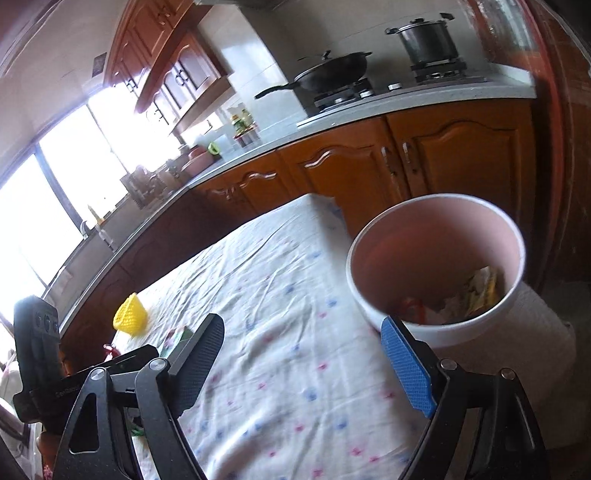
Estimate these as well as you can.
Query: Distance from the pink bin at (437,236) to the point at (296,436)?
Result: 0.304 meters
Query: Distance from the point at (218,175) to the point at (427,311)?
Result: 1.206 meters
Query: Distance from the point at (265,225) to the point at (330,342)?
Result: 0.321 meters
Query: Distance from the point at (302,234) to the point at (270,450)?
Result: 0.315 meters
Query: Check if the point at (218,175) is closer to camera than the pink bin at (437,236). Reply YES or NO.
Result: NO
